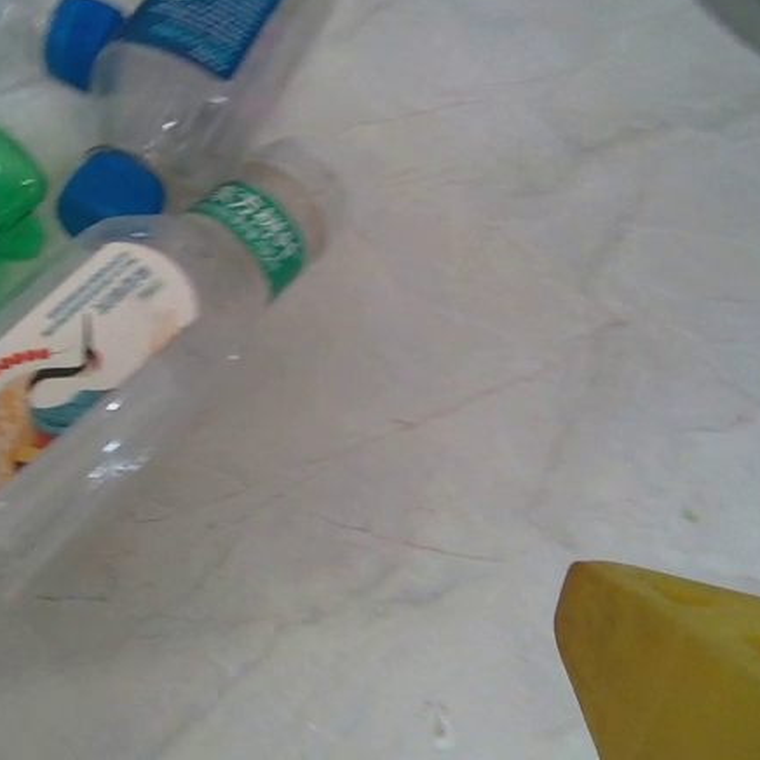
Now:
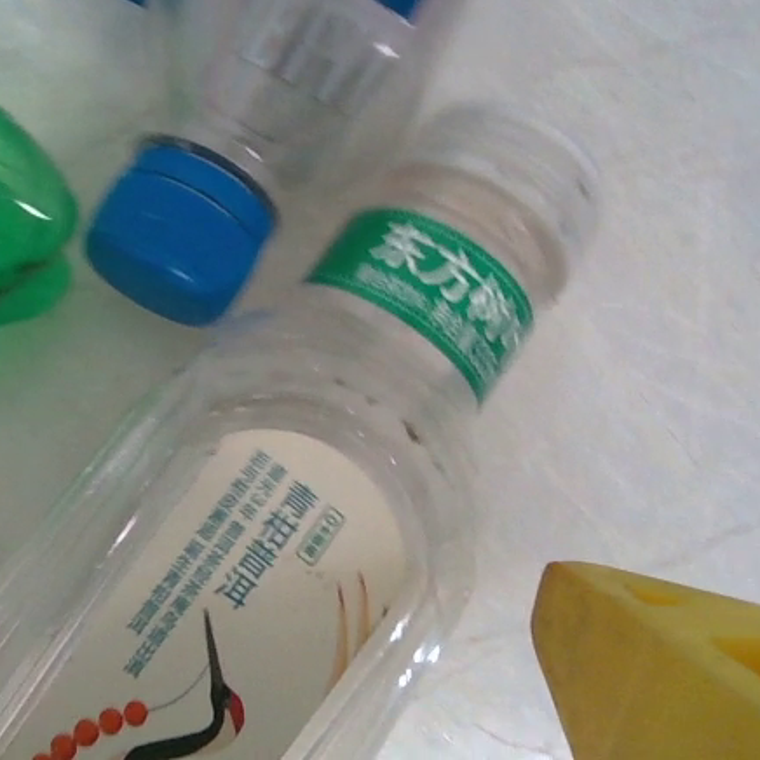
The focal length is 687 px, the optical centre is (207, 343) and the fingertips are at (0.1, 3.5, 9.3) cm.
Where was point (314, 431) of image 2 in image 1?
[154, 246]
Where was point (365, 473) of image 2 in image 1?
[179, 267]
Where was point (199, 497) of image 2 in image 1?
[89, 267]
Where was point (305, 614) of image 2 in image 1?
[138, 322]
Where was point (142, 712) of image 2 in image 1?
[46, 353]
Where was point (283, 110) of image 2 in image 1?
[166, 133]
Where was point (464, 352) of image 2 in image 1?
[250, 239]
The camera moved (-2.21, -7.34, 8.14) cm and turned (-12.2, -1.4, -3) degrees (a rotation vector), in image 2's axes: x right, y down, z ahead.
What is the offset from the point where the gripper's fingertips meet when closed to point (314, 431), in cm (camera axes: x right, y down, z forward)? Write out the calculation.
Match in image 1: (154, 246)
Lens distortion: small
With the camera's turn undone = (154, 246) rotated by (12.2, 1.4, 3) degrees = (178, 88)
Shift in y = 88 - 431 = -343 px
Pixels from centre = 88 - 343 = -255 px
Depth = (focal length · move down - pixels from centre · move ahead) / shift = (687 · (-7.34) - (-255) · 8.14) / (-343) = (-5042.58 - (-2075.7)) / (-343) = -2966.88 / (-343) = 8.6 cm
Right of the camera = (x - centre x) · depth / focal length = (314 - 207) · 8.6 / 687 = 1.3 cm
Down from the camera = (y - centre y) · depth / focal length = (431 - 343) · 8.6 / 687 = 1.1 cm
Offset = (right, down, depth) - fingertips = (1.3, 1.1, 8.6) - (0.1, 3.5, 9.3) = (1.2, -2.4, -0.7) cm
Between the fingers? no
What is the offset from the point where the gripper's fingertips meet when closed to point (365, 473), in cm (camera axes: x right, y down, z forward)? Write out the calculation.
Match in image 1: (179, 267)
Lens distortion: small
With the camera's turn undone = (179, 267) rotated by (12.2, 1.4, 3) degrees = (203, 112)
Shift in y = 112 - 473 = -361 px
Pixels from centre = 112 - 343 = -231 px
Depth = (focal length · move down - pixels from centre · move ahead) / shift = (687 · (-7.34) - (-231) · 8.14) / (-361) = (-5042.58 - (-1880.34)) / (-361) = -3162.24 / (-361) = 8.8 cm
Right of the camera = (x - centre x) · depth / focal length = (365 - 207) · 8.8 / 687 = 2.0 cm
Down from the camera = (y - centre y) · depth / focal length = (473 - 343) · 8.8 / 687 = 1.7 cm
Offset = (right, down, depth) - fingertips = (2.0, 1.7, 8.8) - (0.1, 3.5, 9.3) = (1.9, -1.8, -0.5) cm
Between the fingers? no
